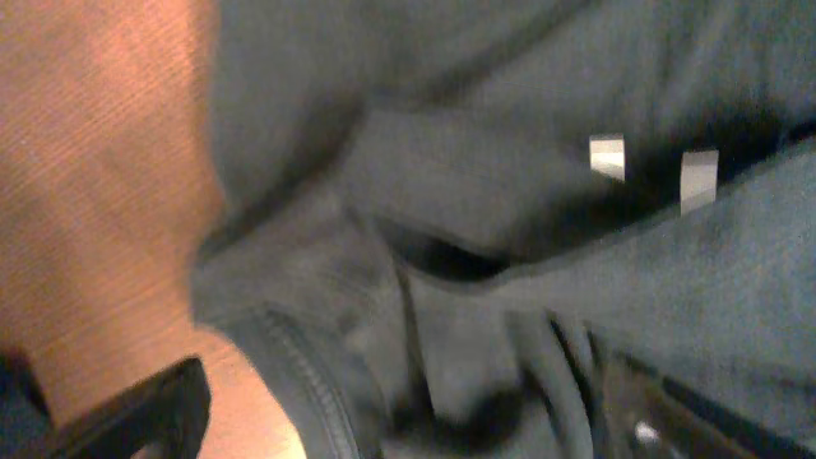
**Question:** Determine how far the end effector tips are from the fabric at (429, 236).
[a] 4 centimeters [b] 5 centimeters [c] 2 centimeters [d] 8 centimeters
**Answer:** d

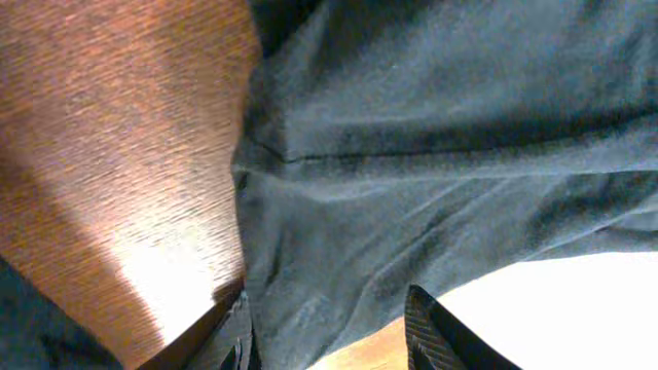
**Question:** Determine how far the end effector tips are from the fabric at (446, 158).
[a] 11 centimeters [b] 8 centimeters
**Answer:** b

